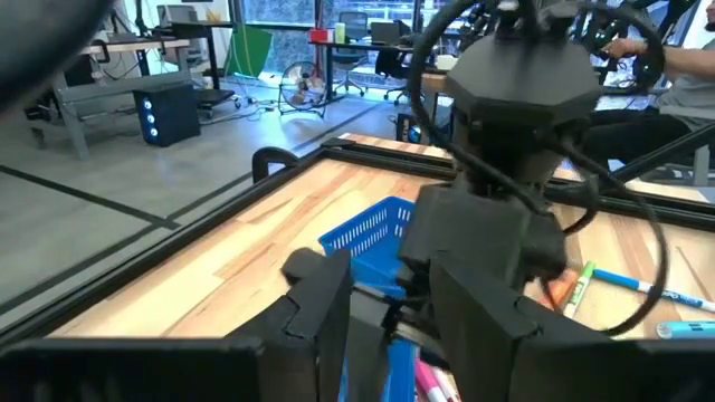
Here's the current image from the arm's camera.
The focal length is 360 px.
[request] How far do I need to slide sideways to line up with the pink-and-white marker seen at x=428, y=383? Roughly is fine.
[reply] right by 5 cm
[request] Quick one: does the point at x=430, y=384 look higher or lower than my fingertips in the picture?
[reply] lower
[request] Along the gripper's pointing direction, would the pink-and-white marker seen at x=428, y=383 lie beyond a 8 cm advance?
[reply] yes
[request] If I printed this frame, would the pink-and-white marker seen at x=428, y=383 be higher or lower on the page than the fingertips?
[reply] lower
